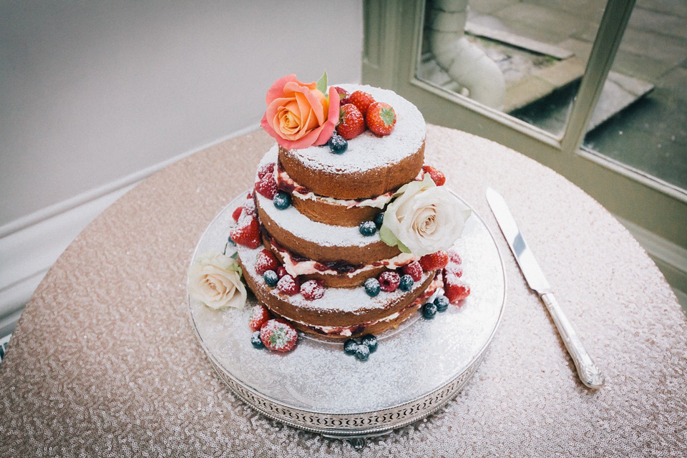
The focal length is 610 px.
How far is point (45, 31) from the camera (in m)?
1.039
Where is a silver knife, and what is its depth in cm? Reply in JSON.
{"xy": [544, 290], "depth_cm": 81.6}
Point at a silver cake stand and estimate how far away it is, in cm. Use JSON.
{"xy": [348, 379], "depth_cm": 69.9}
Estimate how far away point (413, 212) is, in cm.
64.3
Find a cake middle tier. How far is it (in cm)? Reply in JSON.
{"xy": [320, 237], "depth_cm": 69.1}
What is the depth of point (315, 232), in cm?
69.6
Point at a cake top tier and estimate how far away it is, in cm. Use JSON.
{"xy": [363, 156], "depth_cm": 66.3}
